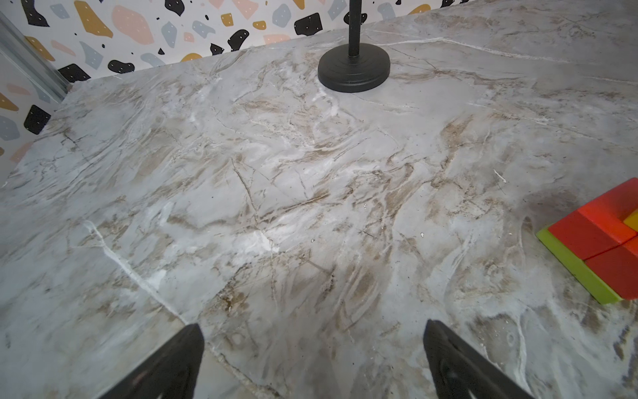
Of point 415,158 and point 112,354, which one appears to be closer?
point 112,354

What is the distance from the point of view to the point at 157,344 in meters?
0.19

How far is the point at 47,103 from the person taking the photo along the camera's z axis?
0.45 meters

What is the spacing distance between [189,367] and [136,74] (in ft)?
1.83

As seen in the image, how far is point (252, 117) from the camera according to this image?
1.093 feet

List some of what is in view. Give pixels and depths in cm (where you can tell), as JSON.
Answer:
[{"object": "red bricks", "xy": [586, 238]}, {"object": "green slab", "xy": [573, 268], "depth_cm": 17.8}]

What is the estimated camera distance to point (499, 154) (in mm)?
250

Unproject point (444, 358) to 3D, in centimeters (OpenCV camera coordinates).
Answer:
(4.6, 4.9, 7.9)

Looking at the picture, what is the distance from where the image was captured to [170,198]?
0.27 metres

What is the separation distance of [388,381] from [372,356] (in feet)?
0.06

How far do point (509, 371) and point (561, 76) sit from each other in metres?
0.37

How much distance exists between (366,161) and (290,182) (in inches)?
3.63

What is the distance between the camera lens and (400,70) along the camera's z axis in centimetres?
35.5

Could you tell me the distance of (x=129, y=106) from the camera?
1.262 feet

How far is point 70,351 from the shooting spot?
193 mm

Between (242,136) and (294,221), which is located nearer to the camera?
(294,221)

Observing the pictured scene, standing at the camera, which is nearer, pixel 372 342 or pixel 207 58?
pixel 372 342

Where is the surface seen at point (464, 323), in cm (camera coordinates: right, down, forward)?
(11.5, 8.1, 17.2)
